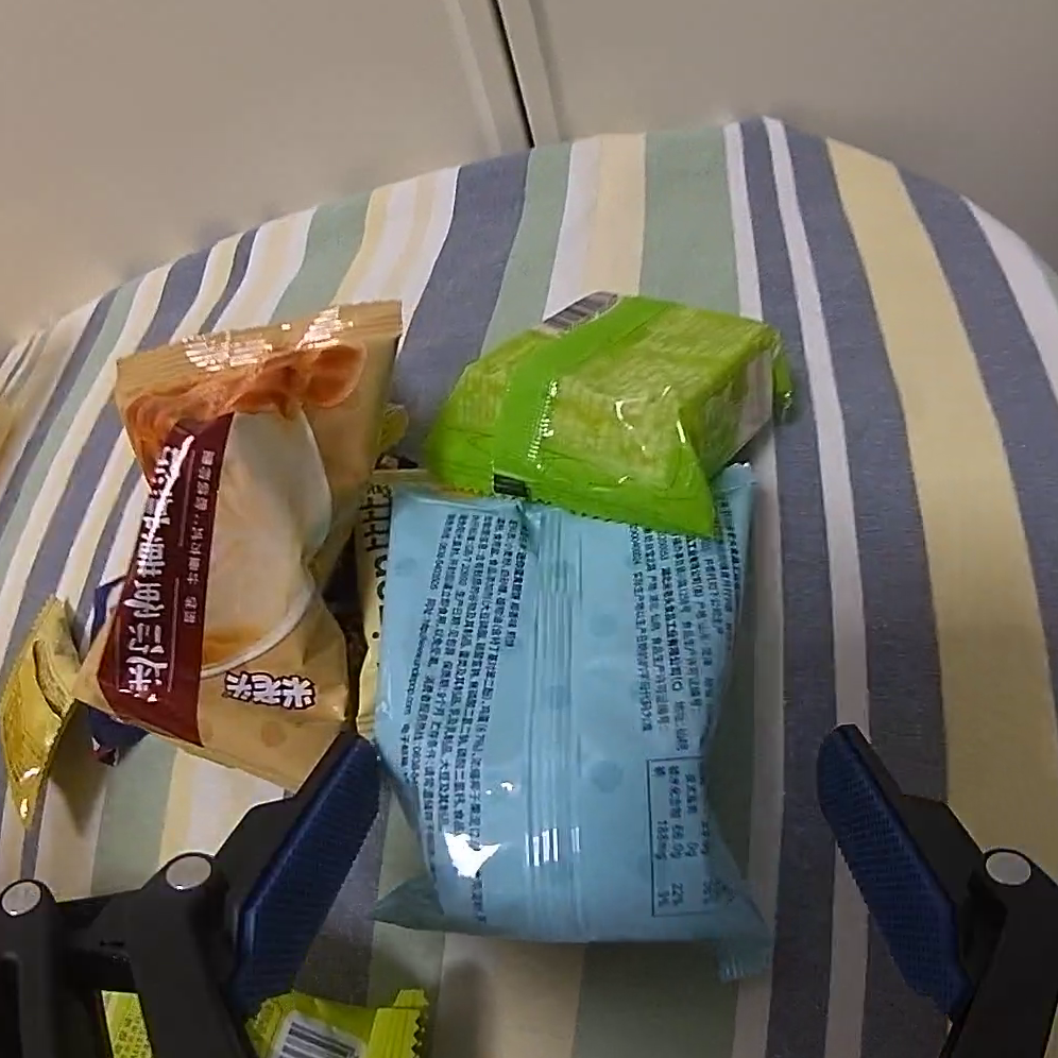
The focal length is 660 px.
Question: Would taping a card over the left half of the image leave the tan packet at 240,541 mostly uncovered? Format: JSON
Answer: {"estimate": "no"}

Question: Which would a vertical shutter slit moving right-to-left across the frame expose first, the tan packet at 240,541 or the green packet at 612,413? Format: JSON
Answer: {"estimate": "the green packet"}

